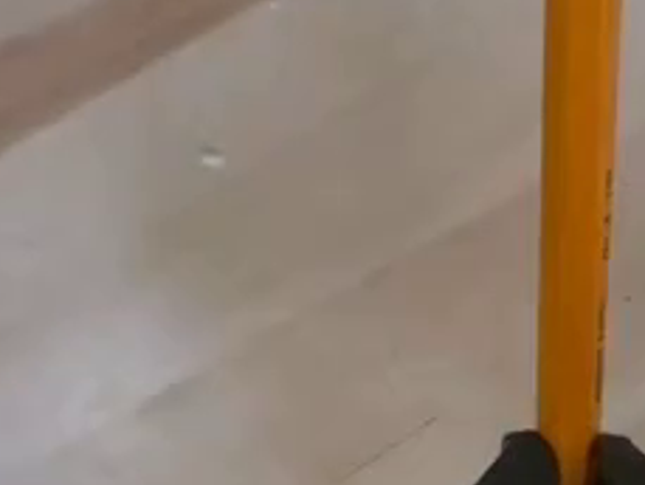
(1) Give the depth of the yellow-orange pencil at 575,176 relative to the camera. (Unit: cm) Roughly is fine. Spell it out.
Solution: nine centimetres
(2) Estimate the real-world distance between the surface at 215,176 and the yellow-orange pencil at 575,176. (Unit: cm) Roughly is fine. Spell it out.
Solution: seven centimetres
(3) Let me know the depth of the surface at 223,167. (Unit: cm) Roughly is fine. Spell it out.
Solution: fifteen centimetres
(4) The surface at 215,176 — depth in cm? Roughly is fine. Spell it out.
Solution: fifteen centimetres
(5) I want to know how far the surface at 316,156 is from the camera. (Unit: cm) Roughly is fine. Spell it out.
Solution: fifteen centimetres
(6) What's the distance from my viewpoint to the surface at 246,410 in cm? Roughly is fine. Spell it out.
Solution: sixteen centimetres
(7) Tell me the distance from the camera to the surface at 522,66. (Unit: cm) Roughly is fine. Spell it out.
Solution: fourteen centimetres
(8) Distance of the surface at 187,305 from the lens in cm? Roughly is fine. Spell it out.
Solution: fifteen centimetres
